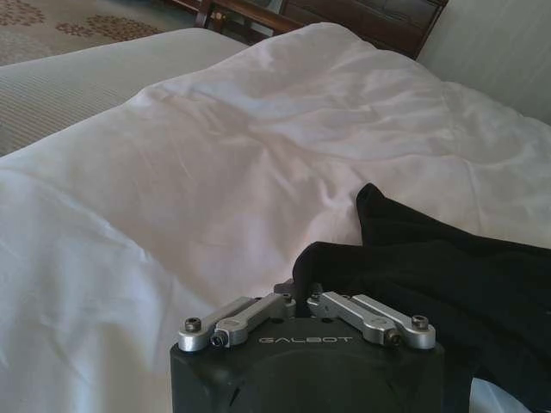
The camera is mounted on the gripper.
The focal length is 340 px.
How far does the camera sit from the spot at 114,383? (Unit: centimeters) 18 cm.
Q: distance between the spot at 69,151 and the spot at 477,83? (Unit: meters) 3.39 m.
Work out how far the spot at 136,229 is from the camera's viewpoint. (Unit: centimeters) 24 cm.
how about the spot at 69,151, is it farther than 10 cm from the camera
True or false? True.
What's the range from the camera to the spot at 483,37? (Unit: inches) 107 in.
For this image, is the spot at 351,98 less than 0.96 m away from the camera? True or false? True.
